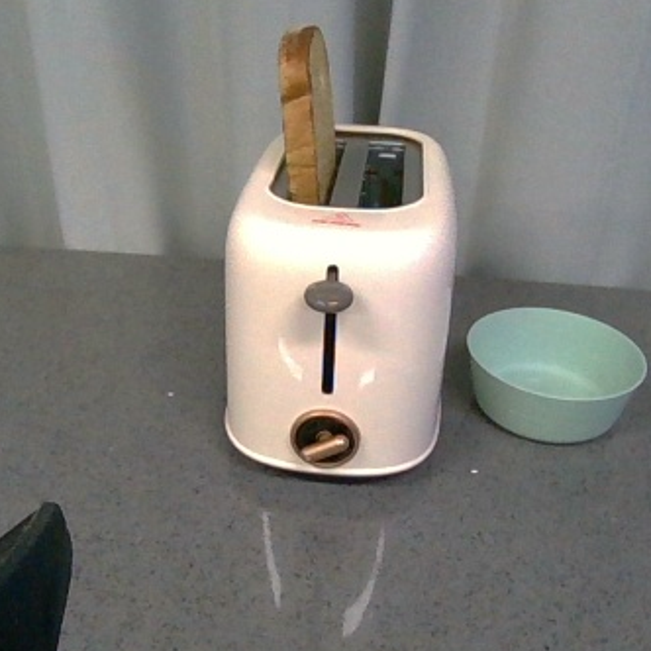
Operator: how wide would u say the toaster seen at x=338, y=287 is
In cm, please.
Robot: 12.1 cm
